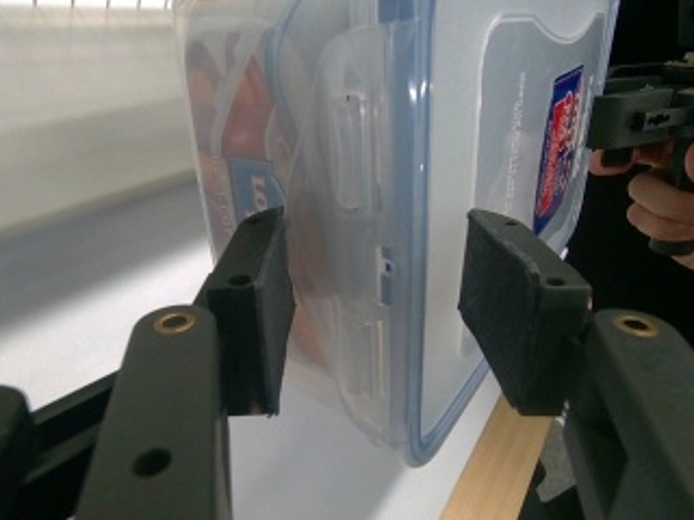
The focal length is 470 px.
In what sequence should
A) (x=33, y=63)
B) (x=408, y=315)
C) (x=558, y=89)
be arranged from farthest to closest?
(x=33, y=63), (x=558, y=89), (x=408, y=315)

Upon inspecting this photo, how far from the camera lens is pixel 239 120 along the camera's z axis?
129 mm

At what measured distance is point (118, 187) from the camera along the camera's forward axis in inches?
10.06

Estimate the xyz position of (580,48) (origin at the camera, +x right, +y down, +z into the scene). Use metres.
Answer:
(0.100, -0.091, 0.201)

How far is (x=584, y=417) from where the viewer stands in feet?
0.252

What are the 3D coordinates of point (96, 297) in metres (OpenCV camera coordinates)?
(-0.124, 0.019, 0.231)

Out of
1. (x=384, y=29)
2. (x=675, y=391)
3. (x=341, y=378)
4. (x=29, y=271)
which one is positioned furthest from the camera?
(x=29, y=271)

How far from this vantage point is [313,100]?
0.339 ft

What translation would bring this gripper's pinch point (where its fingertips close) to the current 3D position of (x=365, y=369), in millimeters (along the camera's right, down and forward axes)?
(-5, 28, 16)

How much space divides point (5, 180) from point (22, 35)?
0.386ft

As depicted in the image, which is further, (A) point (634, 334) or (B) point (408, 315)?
(B) point (408, 315)

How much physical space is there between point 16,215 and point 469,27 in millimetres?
215

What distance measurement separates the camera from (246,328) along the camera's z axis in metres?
0.082

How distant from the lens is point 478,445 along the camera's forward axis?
0.310m

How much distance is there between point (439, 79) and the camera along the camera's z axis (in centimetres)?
9.8

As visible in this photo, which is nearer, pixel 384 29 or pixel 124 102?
pixel 384 29

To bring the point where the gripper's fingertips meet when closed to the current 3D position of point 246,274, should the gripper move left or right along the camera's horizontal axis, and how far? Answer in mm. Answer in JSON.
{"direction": "left", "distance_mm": 28}

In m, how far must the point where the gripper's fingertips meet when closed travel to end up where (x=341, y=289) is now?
0.016

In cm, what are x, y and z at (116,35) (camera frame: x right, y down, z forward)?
(-16.1, -15.7, 32.6)

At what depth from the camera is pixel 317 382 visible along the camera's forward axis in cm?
15.5

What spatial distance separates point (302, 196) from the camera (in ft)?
0.393

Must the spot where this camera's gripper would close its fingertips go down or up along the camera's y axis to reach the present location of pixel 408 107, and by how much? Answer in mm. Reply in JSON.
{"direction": "up", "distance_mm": 32}

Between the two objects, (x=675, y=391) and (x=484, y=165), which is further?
(x=484, y=165)

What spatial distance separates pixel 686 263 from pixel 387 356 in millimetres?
279

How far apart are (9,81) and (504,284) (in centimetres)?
29.3

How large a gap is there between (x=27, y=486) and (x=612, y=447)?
0.083 m

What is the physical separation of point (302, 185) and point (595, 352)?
0.246ft
